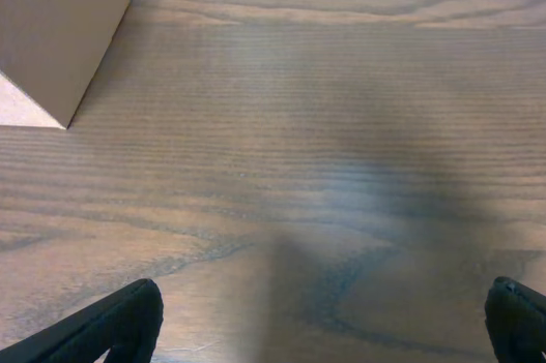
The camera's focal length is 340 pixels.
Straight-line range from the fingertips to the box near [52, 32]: 232 mm.
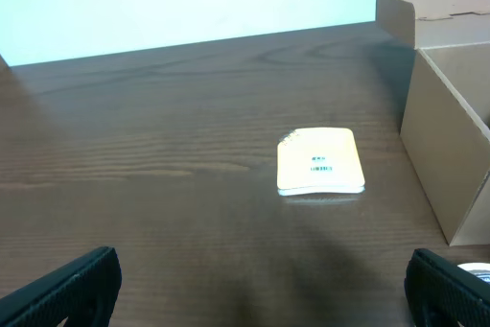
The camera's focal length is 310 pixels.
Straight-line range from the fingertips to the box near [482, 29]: 338 mm.
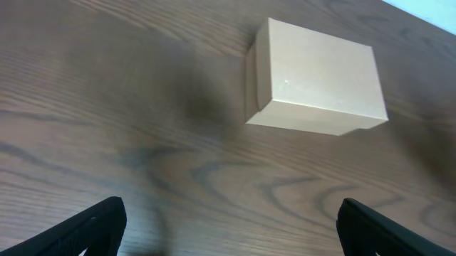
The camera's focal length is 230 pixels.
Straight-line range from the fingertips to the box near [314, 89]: 266 mm.
